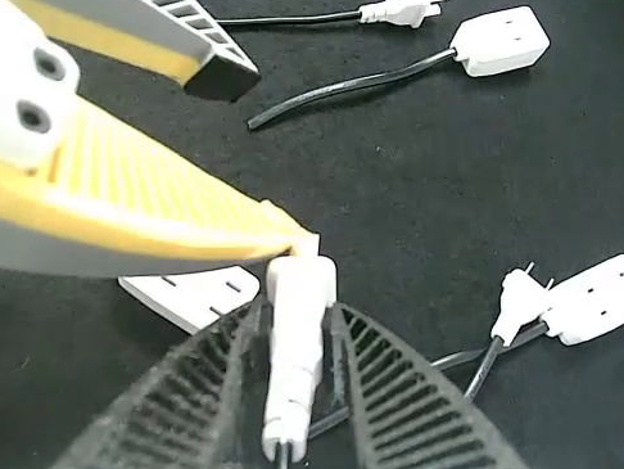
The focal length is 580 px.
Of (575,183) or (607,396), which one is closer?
(607,396)

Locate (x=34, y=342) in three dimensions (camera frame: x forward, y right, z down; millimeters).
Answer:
(224, -104, 40)

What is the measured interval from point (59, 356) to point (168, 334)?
0.130 ft

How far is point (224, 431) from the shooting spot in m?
0.090

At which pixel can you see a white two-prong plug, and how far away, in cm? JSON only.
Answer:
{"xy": [294, 343], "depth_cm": 11.4}

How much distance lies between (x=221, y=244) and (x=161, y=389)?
27 millimetres

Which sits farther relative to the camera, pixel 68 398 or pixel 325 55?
pixel 325 55

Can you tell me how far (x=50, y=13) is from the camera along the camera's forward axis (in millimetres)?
123

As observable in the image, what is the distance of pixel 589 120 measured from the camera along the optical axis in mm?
336

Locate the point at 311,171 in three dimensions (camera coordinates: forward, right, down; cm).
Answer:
(27.9, 0.0, -3.0)

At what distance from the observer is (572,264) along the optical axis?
0.294 m

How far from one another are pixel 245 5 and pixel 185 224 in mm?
241

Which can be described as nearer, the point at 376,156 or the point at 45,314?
the point at 45,314

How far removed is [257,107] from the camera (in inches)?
11.28

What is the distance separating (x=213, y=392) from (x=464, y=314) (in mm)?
194

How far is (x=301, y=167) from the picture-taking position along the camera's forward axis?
0.279 meters

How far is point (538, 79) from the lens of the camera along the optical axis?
1.113 feet

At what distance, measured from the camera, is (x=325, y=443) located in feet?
0.770
